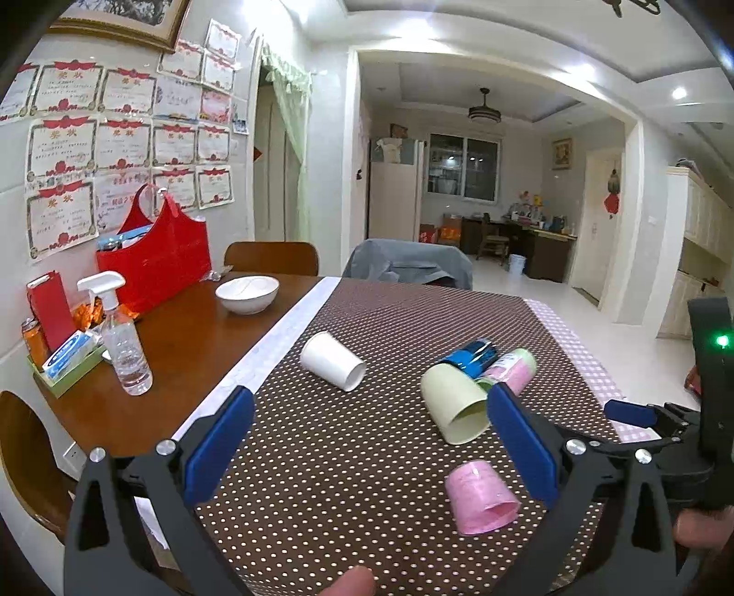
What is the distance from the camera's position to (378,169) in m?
3.62

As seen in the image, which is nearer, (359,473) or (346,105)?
(359,473)

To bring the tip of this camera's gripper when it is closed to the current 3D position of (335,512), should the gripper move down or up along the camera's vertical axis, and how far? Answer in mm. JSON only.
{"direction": "down", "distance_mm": 183}

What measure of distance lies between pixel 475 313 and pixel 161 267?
923mm

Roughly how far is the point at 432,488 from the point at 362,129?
3398 millimetres

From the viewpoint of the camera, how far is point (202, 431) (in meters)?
0.07

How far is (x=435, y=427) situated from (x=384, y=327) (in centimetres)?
30.3

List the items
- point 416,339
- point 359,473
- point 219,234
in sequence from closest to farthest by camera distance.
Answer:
point 359,473
point 416,339
point 219,234

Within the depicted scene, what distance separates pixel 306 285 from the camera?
85.6cm

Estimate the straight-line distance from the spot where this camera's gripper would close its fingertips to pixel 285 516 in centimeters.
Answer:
22.7

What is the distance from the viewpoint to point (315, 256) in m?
1.09

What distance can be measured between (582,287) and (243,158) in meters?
4.43

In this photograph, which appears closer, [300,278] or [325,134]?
[300,278]

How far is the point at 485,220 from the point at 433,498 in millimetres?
4652

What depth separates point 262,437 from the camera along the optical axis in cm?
32.7

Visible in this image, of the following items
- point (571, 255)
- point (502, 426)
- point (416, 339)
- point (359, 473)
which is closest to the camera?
point (502, 426)

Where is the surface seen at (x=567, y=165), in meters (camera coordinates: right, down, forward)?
(3.102, -2.207, 3.204)

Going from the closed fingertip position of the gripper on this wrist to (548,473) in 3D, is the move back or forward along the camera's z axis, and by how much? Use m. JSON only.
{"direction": "back", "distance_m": 0.071}

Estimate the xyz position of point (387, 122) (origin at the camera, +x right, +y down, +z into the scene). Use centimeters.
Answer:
(30.8, -299.4, 388.1)

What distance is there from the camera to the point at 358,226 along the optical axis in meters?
3.18

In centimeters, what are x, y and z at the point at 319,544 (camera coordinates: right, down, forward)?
(-4.8, 23.3, 20.1)

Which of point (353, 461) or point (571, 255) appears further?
point (571, 255)

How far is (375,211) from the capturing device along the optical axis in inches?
152.58

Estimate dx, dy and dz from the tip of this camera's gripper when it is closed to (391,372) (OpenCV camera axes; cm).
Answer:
(3.9, 7.9, 35.2)

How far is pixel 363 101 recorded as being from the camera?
2698mm

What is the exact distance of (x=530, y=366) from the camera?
40.5 centimetres

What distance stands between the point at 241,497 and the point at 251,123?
177.5 cm
